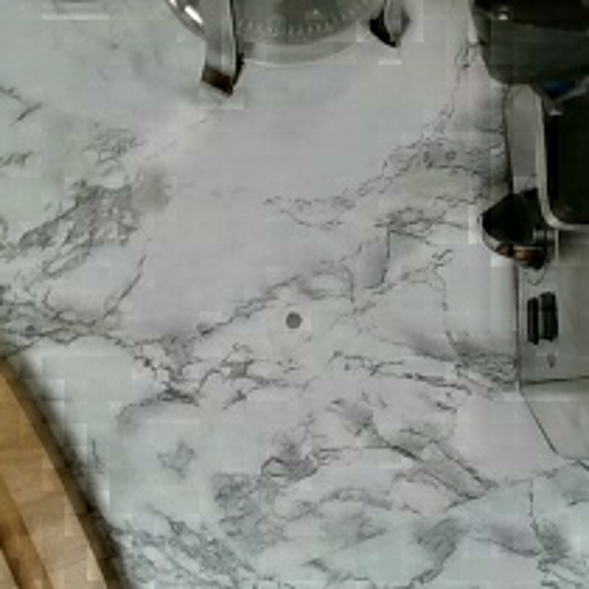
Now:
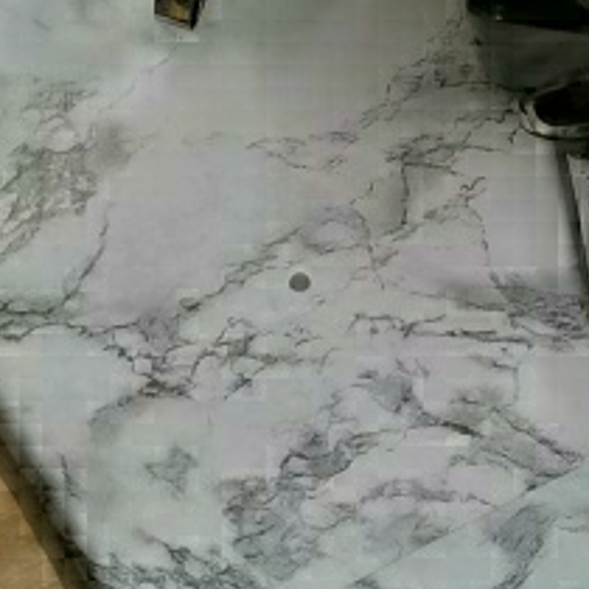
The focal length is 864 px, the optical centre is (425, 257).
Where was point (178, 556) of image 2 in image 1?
[176, 528]
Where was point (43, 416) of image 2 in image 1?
[81, 407]
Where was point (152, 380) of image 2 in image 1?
[169, 387]
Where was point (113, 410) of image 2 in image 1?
[136, 409]
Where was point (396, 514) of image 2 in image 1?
[347, 514]
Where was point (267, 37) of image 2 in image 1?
[291, 109]
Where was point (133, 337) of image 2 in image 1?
[157, 352]
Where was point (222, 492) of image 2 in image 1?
[215, 482]
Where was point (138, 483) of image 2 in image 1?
[151, 468]
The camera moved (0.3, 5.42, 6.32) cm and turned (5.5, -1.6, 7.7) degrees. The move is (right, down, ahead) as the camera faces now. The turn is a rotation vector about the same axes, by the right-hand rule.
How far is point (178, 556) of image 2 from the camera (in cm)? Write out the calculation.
In image 1: (176, 528)
Lens distortion: small
Without the rotation = (176, 528) rotated by (-5.5, 1.6, -7.7) degrees = (238, 650)
Shift in y = 650 - 556 = 94 px
Pixels from centre = 650 - 257 = 393 px
Depth = (focal length * move down - pixels from centre * move ahead) / shift = (864 * 5.42 - 393 * 6.32) / 94 = (4682.88 - 2483.76) / 94 = 2199.12 / 94 = 23.4 cm
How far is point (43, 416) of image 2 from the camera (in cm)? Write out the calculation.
In image 1: (81, 407)
Lens distortion: small
Without the rotation = (81, 407) rotated by (-5.5, 1.6, -7.7) degrees = (130, 536)
Shift in y = 536 - 416 = 120 px
Pixels from centre = 536 - 257 = 279 px
Depth = (focal length * move down - pixels from centre * move ahead) / shift = (864 * 5.42 - 279 * 6.32) / 120 = (4682.88 - 1763.28) / 120 = 2919.6 / 120 = 24.3 cm
